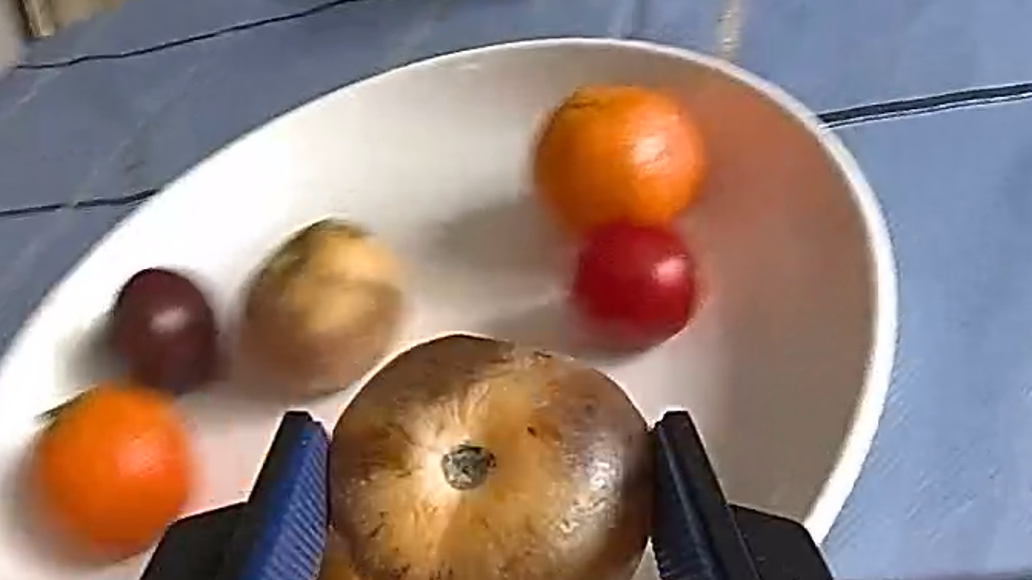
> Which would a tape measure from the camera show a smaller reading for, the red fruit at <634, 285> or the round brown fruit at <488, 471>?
The round brown fruit
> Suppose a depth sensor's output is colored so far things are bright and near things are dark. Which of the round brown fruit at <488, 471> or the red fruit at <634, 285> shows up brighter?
The red fruit
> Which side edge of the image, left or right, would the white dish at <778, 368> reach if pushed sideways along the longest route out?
Left
